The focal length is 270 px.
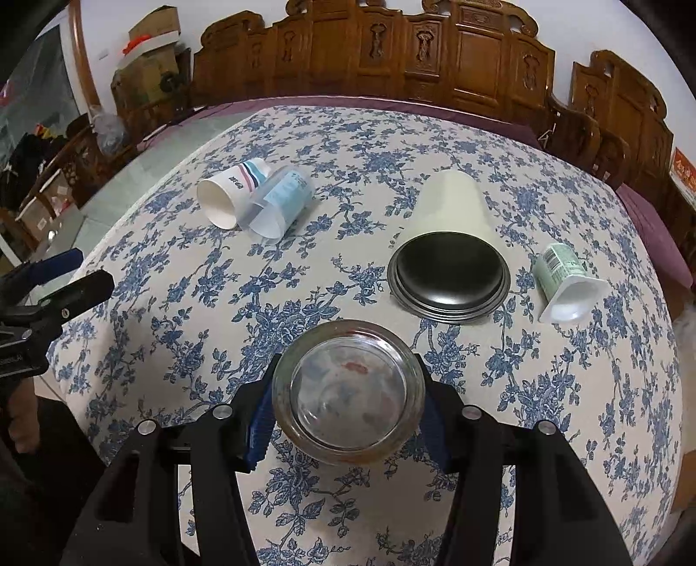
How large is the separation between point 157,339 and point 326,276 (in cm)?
18.1

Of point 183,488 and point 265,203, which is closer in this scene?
point 183,488

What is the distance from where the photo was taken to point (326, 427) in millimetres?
86

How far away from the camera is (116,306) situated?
0.237 meters

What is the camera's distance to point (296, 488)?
145mm

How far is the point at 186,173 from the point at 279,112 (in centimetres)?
32.5

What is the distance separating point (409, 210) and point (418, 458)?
0.257 meters

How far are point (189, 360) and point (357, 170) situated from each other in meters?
0.320

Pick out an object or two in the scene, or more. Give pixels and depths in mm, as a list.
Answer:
- floral tablecloth (304,287): 242 mm

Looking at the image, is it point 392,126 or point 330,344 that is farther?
point 392,126

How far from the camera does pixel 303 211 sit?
30.6 cm

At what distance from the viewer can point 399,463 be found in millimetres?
154

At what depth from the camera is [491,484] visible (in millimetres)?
46

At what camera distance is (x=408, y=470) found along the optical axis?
5.90 inches

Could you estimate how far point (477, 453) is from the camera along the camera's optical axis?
0.189ft

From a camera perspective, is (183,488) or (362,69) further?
(362,69)

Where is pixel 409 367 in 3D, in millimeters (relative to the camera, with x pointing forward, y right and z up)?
(94, 23, -27)

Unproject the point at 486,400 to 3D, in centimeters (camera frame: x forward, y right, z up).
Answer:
(17.3, 10.7, -8.1)
